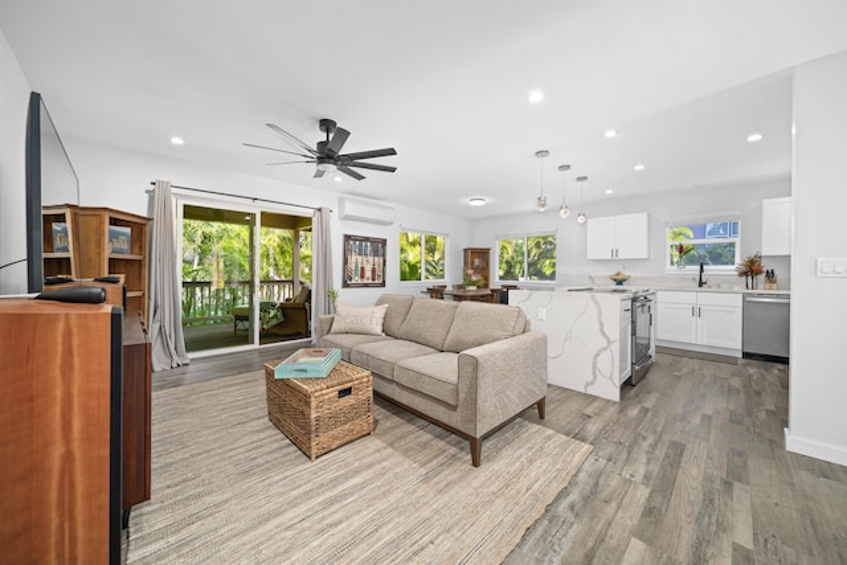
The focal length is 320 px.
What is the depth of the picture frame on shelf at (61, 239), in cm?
160.3
